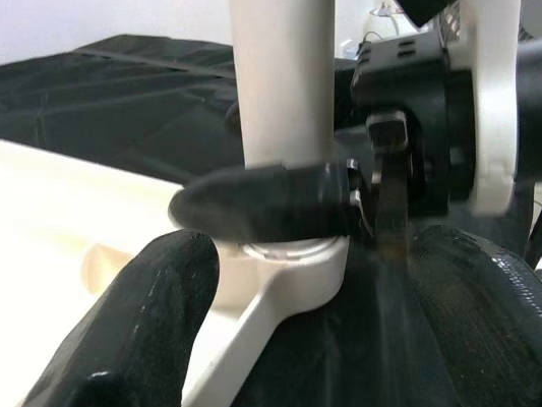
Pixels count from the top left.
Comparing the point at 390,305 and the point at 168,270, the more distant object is the point at 390,305.
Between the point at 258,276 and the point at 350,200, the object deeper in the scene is the point at 258,276.
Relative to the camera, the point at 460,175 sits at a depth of 12.6 centimeters.
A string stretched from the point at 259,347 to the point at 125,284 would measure 13.0 centimeters.
